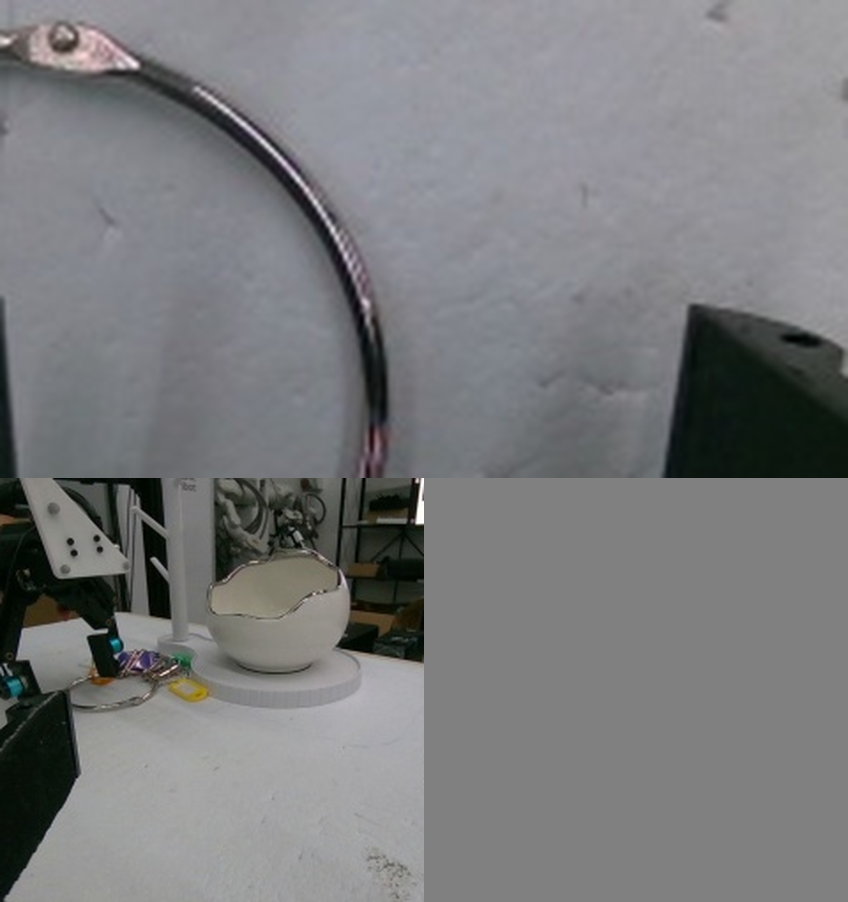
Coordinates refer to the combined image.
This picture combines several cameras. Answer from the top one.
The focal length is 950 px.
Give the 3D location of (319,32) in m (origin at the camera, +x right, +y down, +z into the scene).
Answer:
(-0.012, -0.024, 0.111)

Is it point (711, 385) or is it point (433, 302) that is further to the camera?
point (433, 302)

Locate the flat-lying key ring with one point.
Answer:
(363, 370)

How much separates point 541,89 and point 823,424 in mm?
52

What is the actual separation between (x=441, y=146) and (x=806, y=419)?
5.1 centimetres

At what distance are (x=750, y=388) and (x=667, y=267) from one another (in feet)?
0.107

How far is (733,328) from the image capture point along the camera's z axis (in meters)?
0.092

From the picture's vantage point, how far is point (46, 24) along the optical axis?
10.6 centimetres

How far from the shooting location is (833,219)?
0.392 feet

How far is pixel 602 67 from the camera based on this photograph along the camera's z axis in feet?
0.378

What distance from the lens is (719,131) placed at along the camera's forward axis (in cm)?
11.7

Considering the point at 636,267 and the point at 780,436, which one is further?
the point at 636,267

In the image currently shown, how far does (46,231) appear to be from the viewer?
10.9cm

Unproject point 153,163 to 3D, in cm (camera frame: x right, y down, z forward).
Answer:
(-3.2, -0.9, 11.0)

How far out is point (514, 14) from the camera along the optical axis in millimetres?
114

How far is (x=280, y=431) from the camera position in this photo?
0.114 m

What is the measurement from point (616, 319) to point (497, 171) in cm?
2.3
